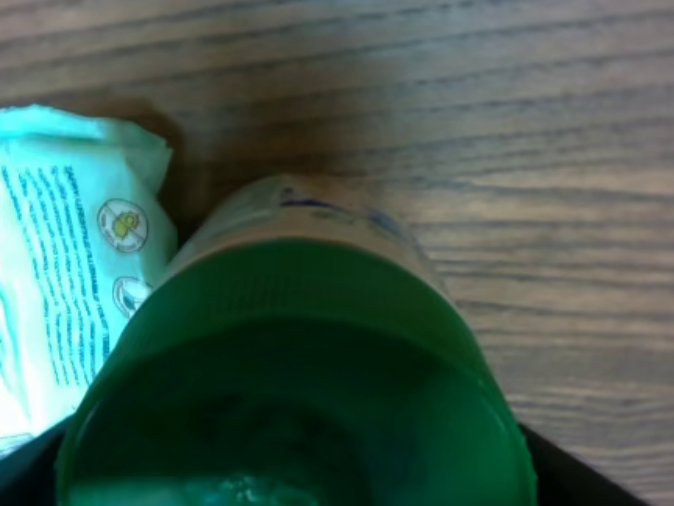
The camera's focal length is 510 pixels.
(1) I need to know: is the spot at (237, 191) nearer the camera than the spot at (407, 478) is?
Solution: No
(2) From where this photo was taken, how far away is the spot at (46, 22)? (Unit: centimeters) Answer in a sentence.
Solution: The spot at (46, 22) lies at roughly 12.1 cm from the camera.
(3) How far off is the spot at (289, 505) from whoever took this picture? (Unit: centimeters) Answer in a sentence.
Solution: The distance from the camera to the spot at (289, 505) comes out to 6.9 cm.
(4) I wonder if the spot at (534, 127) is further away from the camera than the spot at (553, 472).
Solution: Yes
